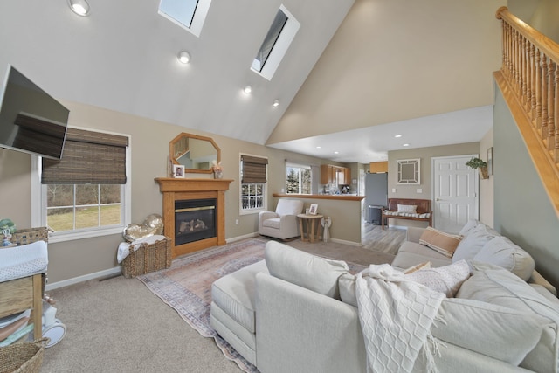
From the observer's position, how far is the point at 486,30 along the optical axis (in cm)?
264

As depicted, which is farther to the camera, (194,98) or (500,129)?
(194,98)

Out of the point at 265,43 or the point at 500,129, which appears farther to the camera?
the point at 265,43

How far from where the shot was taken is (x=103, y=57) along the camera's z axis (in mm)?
2486

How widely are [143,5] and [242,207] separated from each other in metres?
3.62

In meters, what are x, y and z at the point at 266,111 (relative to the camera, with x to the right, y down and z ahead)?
(-0.28, -1.63, 4.43)

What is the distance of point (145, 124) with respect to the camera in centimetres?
324

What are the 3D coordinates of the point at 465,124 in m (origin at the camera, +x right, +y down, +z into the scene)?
(3.13, -1.04, 3.44)

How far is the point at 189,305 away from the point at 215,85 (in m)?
3.25

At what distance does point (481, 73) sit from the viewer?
105 inches

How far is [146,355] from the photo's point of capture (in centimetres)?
150

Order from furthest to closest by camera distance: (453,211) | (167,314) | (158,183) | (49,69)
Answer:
(453,211)
(158,183)
(49,69)
(167,314)

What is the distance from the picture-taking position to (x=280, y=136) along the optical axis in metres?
4.84

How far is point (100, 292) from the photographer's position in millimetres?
2379

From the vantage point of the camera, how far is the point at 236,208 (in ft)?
15.3

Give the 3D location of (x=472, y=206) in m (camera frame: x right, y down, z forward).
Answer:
(4.55, 0.47, 4.80)

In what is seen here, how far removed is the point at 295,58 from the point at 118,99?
298 centimetres

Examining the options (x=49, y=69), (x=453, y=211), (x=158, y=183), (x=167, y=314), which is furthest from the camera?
(x=453, y=211)

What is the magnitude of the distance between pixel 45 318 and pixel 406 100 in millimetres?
4742

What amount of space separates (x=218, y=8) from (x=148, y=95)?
1.56 metres

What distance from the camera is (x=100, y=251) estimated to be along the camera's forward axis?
282cm

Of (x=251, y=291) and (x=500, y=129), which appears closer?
(x=251, y=291)

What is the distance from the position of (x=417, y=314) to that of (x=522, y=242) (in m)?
1.79
